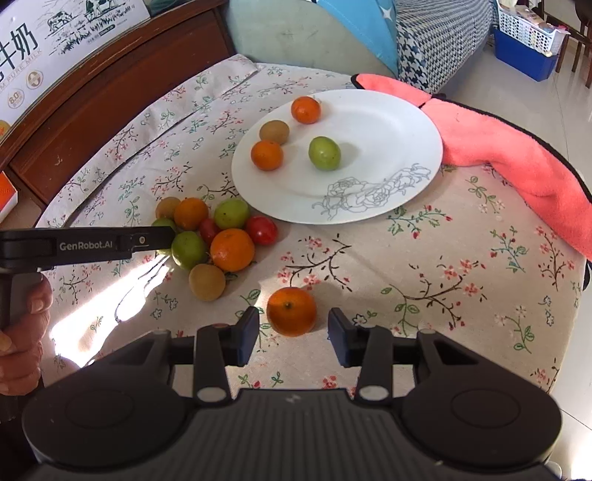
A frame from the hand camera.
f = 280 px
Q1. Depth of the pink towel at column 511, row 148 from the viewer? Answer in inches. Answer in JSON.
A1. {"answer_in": 6.7}

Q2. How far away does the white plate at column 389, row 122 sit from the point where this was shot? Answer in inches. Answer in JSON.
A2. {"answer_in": 10.0}

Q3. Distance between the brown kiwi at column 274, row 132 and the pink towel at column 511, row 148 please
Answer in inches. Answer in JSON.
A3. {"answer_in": 9.0}

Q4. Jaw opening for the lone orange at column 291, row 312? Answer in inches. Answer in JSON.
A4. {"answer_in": 1.1}

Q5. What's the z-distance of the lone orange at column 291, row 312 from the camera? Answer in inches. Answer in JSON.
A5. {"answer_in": 5.7}

